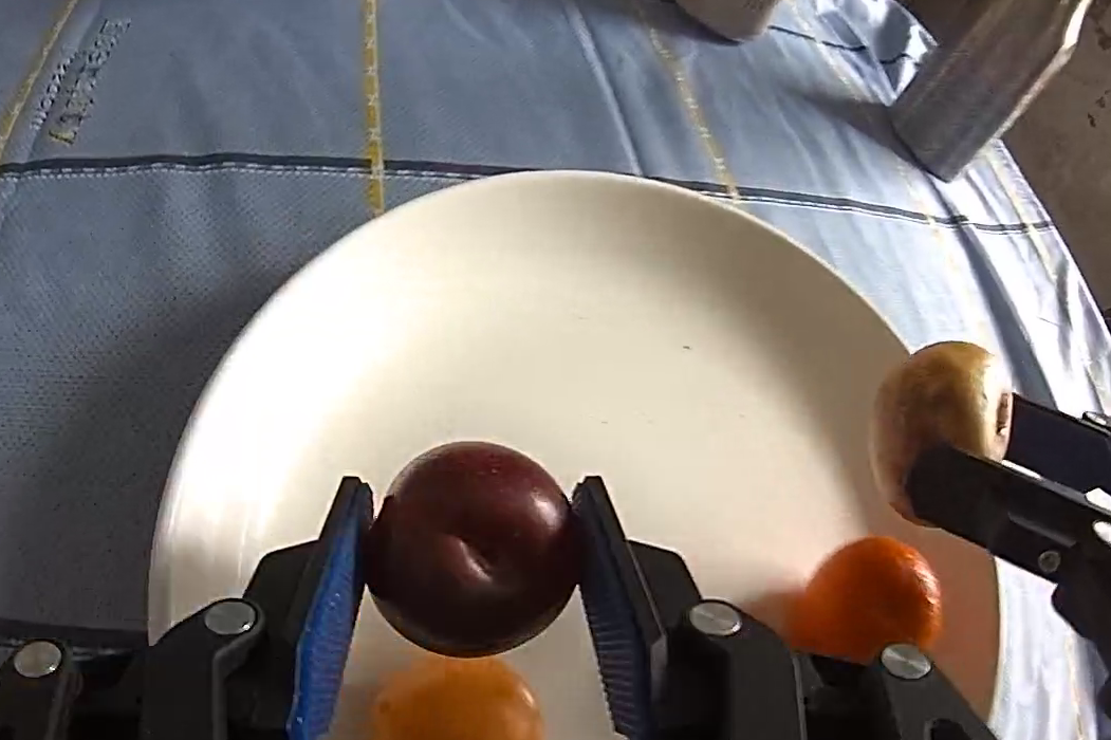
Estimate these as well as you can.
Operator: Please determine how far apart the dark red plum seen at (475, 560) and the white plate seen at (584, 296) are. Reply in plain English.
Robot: Best guess: 5 inches.
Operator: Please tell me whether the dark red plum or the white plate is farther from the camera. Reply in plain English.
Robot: The white plate is more distant.
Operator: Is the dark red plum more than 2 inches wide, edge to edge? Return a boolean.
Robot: False
